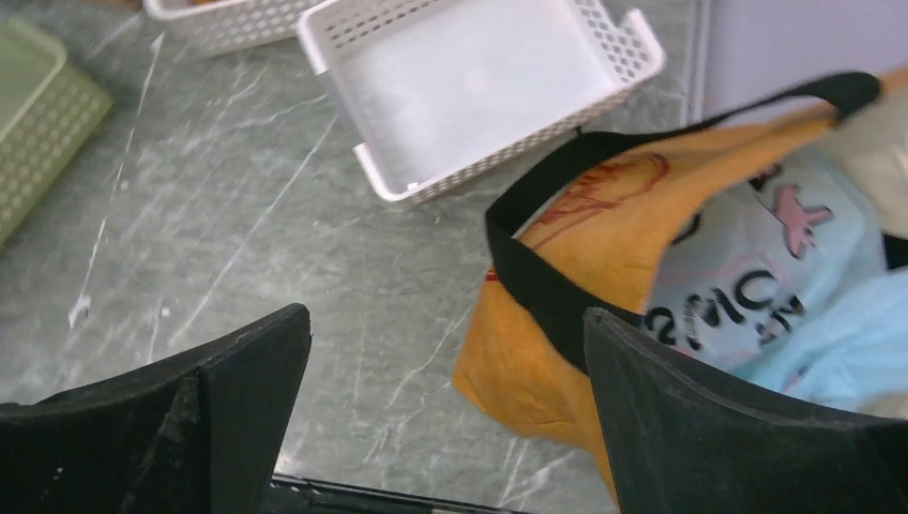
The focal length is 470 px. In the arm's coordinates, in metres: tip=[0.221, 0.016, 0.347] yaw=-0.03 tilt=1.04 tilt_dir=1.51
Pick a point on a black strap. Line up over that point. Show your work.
Black strap: at (556, 300)
Spot straight below the gripper: (440, 328)
Error right in the image ~ 0.054 m
Error up in the image ~ 0.010 m
Image right, in the arm's axes = (cos(yaw), sin(yaw)) = (cos(-0.03), sin(-0.03)) = (1.000, -0.030)
Image up, in the arm's axes = (-sin(yaw), cos(yaw)) = (0.030, 1.000)
Move = error right * image right + error up * image up = 0.054 * (1.000, -0.030) + 0.010 * (0.030, 1.000) = (0.054, 0.008) m
New position = tip + move = (0.221, 0.016) + (0.054, 0.008) = (0.275, 0.024) m
Length of the move = sqrt(0.054**2 + 0.008**2) = 0.055 m
Lined up already (within 0.02 m)? 0.055 >= 0.02, so no
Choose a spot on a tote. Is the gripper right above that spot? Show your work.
Tote: at (578, 262)
Spot straight below the gripper: (440, 328)
Error right in the image ~ 0.070 m
Error up in the image ~ 0.030 m
Image right, in the arm's axes = (cos(yaw), sin(yaw)) = (cos(-0.03), sin(-0.03)) = (1.000, -0.030)
Image up, in the arm's axes = (-sin(yaw), cos(yaw)) = (0.030, 1.000)
Move = error right * image right + error up * image up = 0.070 * (1.000, -0.030) + 0.030 * (0.030, 1.000) = (0.071, 0.028) m
New position = tip + move = (0.221, 0.016) + (0.071, 0.028) = (0.292, 0.044) m
Length of the move = sqrt(0.071**2 + 0.028**2) = 0.076 m
Lined up (within 0.02 m)? 0.076 >= 0.02, so no
